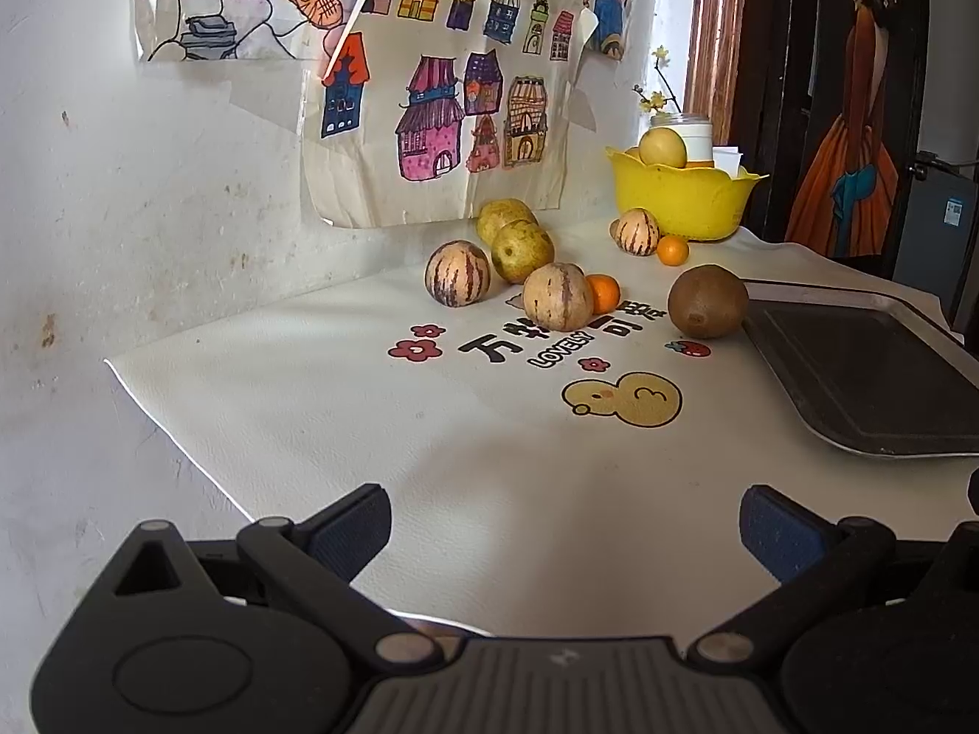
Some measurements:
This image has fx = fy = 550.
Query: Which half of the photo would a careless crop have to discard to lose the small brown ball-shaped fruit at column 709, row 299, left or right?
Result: Right.
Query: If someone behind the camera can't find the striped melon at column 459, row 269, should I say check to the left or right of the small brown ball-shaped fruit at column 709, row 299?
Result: Left.
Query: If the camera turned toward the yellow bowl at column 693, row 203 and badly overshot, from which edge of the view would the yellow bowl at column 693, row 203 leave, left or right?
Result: Left.
